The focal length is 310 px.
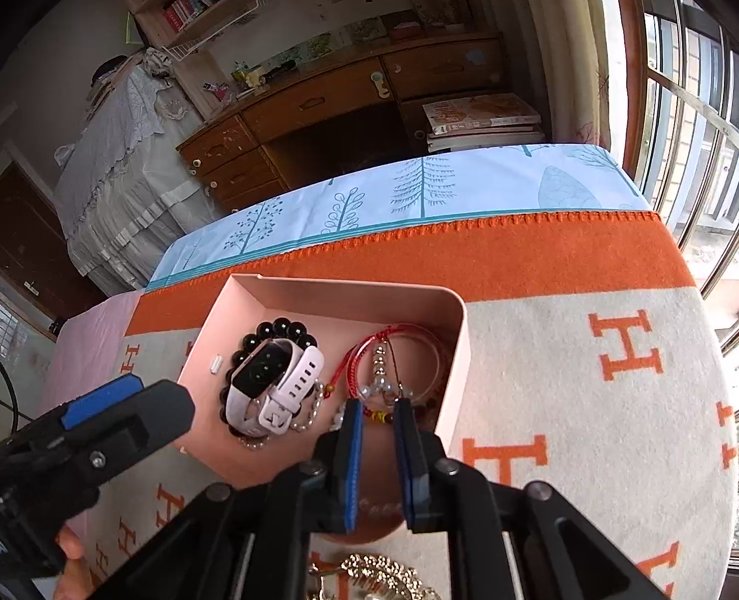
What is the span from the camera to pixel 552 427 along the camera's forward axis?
127mm

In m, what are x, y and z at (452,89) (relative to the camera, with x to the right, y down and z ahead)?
(0.229, -0.606, 0.695)

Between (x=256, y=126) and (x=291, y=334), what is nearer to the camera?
(x=291, y=334)

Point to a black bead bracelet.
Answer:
(280, 330)

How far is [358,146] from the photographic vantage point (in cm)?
117.6

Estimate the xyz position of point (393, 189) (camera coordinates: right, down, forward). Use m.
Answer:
(0.023, -0.111, 0.290)

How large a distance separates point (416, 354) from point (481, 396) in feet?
0.149

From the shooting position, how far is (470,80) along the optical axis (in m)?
0.659

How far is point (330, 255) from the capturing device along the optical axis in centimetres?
25.8

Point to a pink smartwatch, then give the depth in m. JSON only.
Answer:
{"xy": [285, 383], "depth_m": 0.152}

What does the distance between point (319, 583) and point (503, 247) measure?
0.819ft

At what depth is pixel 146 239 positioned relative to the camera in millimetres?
1220

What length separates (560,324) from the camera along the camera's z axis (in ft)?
0.513

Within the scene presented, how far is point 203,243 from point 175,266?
0.062m

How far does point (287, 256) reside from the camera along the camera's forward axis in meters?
0.281

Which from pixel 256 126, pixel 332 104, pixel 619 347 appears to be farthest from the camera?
pixel 256 126

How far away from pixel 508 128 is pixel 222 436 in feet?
2.273

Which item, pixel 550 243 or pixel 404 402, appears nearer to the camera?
pixel 404 402

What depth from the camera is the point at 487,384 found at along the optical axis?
0.154m

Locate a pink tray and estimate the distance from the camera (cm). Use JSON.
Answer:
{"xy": [454, 364], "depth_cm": 12.1}
